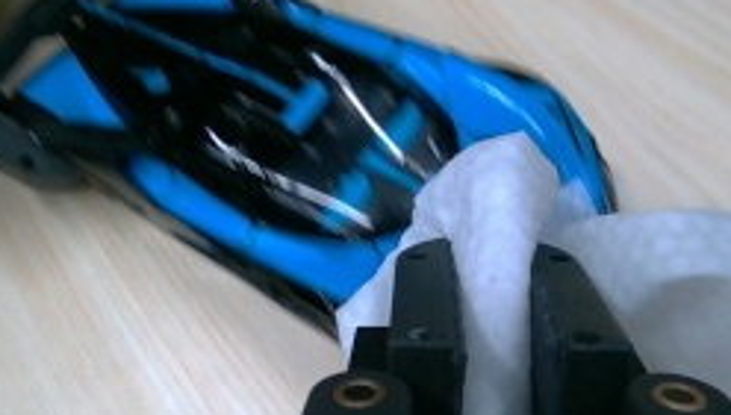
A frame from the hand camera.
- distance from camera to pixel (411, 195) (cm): 12.1
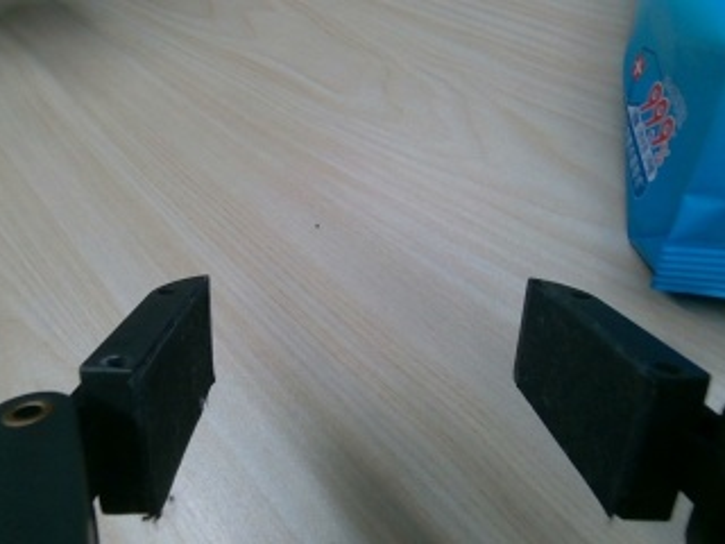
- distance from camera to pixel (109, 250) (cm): 18.1
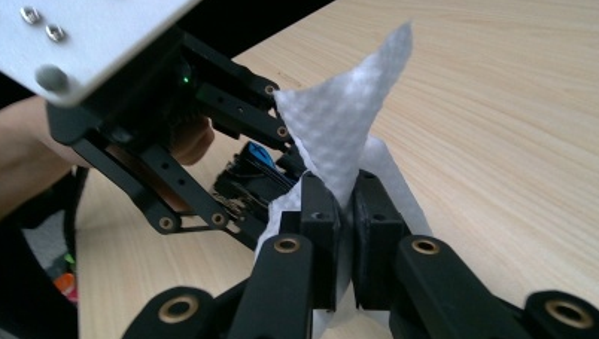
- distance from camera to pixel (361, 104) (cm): 8.4
